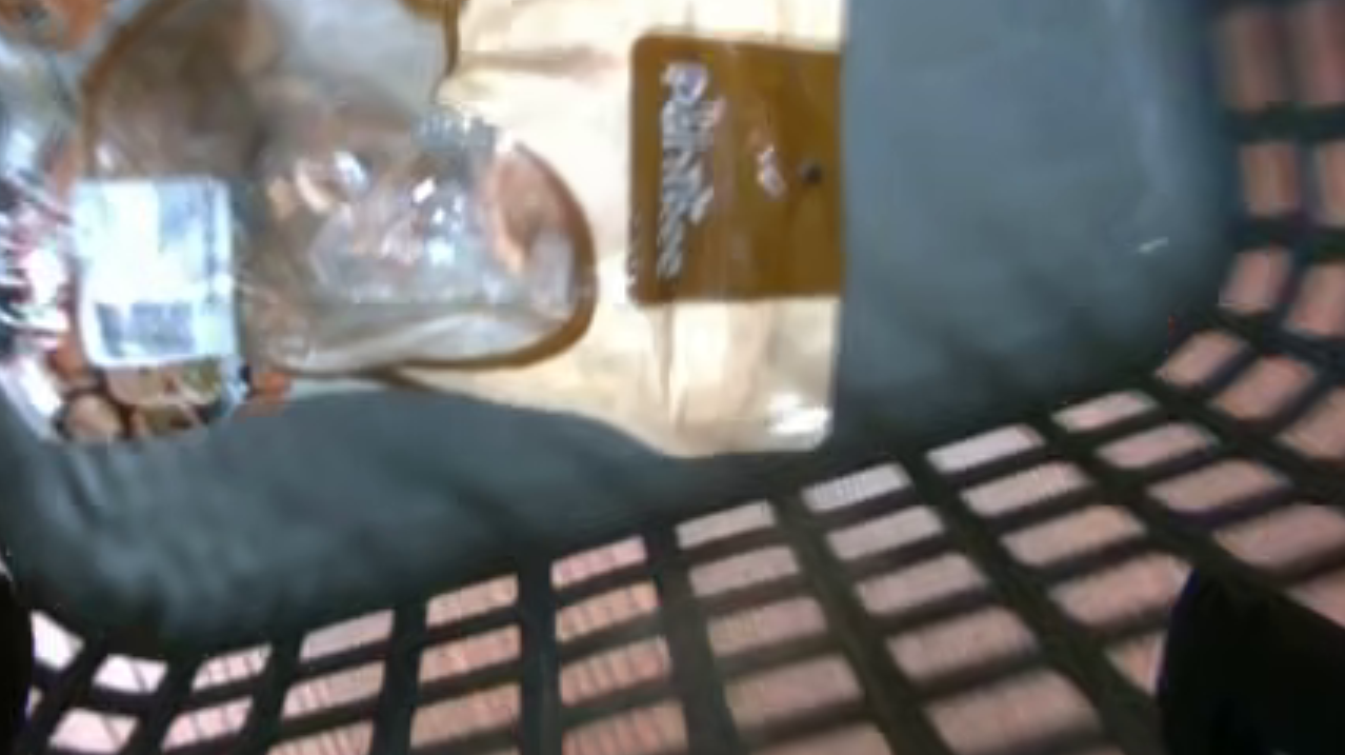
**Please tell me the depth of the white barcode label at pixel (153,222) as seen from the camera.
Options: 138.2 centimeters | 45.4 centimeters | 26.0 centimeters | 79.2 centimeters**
26.0 centimeters

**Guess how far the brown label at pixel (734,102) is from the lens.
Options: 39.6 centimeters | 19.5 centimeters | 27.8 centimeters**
27.8 centimeters

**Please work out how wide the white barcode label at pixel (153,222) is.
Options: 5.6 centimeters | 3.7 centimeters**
3.7 centimeters

